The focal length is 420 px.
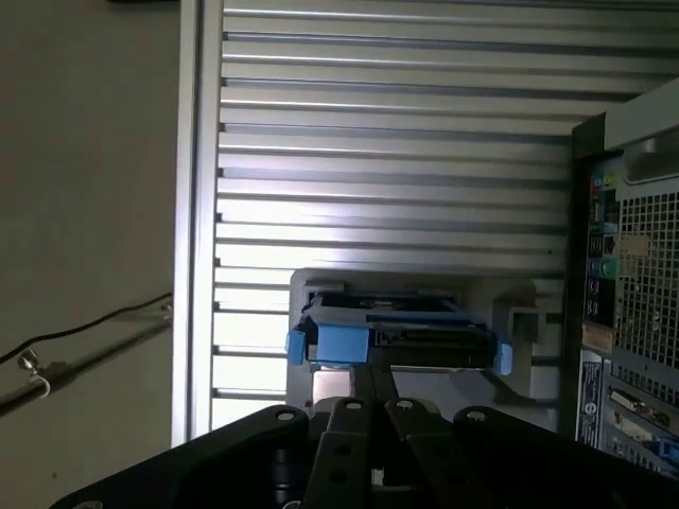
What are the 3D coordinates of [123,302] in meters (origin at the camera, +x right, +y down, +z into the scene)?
(-0.616, 0.123, 1.183)

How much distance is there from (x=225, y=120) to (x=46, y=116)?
1118 millimetres

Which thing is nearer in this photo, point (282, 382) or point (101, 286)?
point (282, 382)

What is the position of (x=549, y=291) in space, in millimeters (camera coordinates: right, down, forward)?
(187, 28, 374)

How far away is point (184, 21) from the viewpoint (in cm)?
36.5

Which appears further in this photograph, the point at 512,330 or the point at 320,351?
the point at 512,330

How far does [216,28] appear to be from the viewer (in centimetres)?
36.7

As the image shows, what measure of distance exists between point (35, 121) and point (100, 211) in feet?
1.02

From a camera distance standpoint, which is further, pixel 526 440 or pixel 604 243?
pixel 604 243

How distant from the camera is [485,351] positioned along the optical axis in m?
0.22

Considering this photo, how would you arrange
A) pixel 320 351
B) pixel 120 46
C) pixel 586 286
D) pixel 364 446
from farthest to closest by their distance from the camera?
pixel 120 46
pixel 586 286
pixel 320 351
pixel 364 446

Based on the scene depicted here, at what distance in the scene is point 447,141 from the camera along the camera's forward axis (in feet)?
1.21

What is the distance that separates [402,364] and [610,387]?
0.768ft

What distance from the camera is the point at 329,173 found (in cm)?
37.2

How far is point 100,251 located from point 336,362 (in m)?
1.18

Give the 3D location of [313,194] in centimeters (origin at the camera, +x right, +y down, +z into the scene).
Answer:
(-2.4, -5.8, 37.3)

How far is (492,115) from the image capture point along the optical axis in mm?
367

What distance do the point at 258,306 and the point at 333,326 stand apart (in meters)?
0.17

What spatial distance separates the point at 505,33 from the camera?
1.195 feet

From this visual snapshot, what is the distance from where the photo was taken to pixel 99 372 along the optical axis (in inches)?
47.70

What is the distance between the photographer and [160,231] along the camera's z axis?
1.17 meters

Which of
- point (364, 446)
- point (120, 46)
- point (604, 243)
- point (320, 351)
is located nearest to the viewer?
point (364, 446)

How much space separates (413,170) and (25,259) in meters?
1.26
